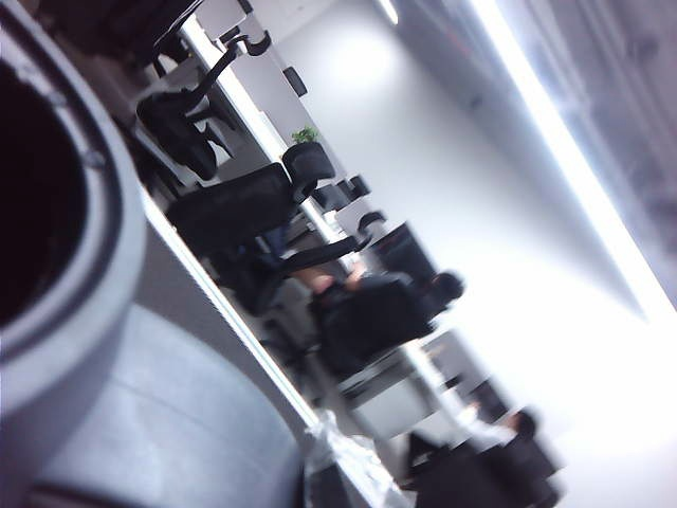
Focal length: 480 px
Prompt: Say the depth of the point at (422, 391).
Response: 3.761 metres

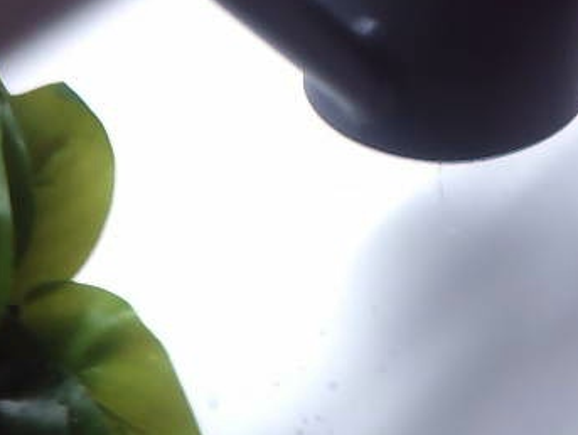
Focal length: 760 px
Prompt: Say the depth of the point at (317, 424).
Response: 0.401 metres

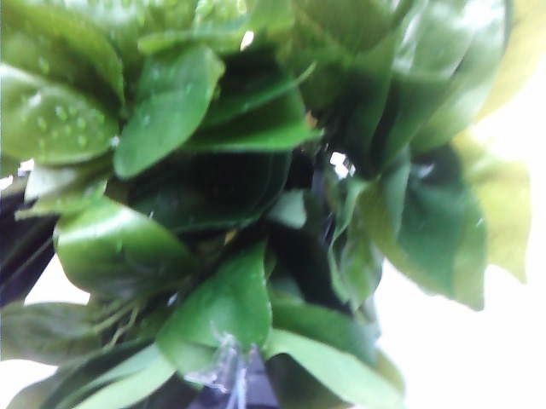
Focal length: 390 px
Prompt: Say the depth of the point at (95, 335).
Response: 0.153 metres

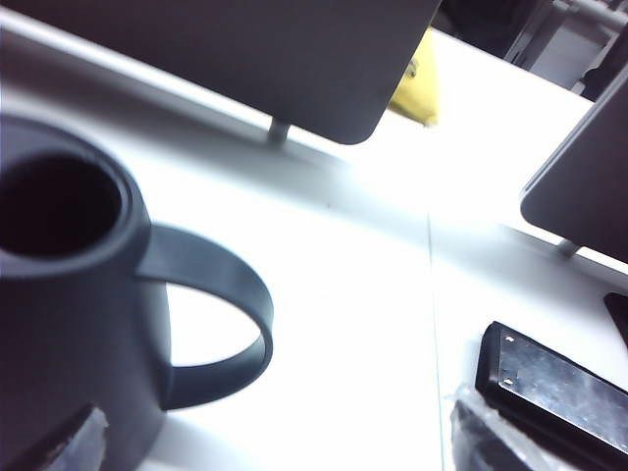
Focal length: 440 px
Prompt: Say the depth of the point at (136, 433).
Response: 0.234 metres

